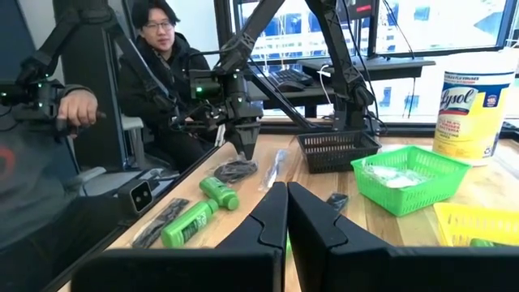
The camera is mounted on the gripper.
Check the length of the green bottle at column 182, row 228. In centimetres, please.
10 centimetres.
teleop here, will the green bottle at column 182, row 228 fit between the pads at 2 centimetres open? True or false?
False.
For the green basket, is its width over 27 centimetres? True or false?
False.
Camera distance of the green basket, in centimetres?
40 centimetres.
